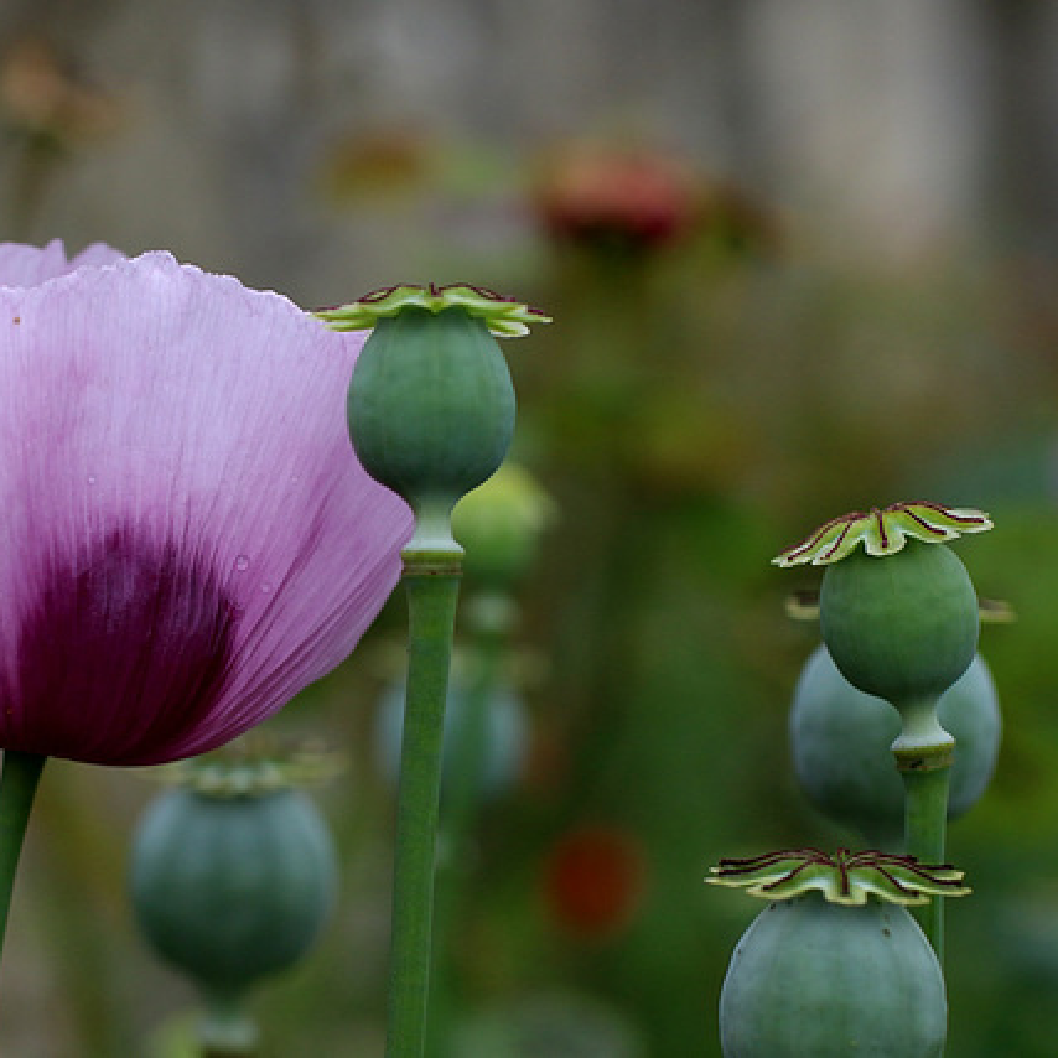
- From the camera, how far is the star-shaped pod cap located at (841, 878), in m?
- 0.362 meters.
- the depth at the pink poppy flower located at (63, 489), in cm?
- 38.9 centimeters.
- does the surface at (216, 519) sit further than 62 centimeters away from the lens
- No.
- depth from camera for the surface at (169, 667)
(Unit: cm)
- 39.8 centimeters.
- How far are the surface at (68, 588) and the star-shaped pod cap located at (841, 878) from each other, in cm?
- 10.0 centimeters.
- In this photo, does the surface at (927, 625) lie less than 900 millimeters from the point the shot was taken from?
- Yes.
